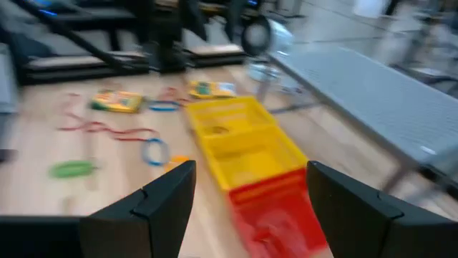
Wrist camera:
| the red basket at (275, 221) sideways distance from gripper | Right by 6 cm. |
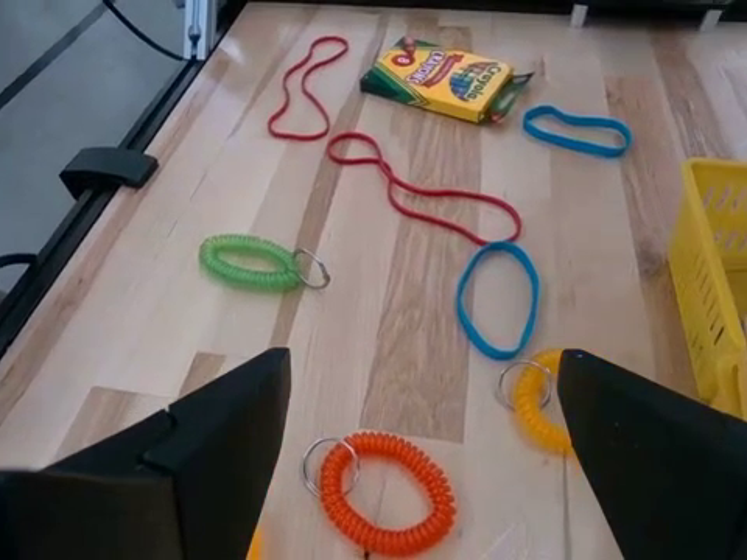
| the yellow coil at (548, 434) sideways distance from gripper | Right by 6 cm. |
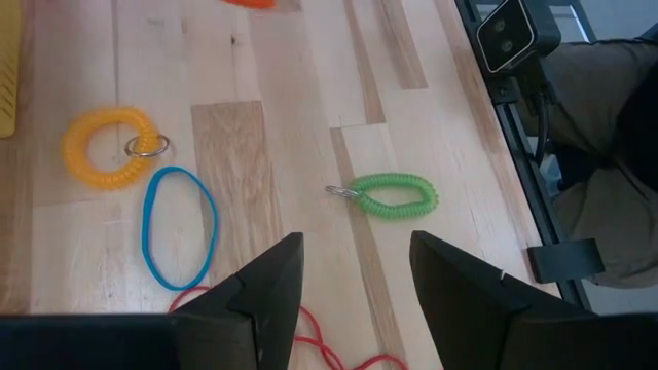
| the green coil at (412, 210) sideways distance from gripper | Right by 4 cm. |
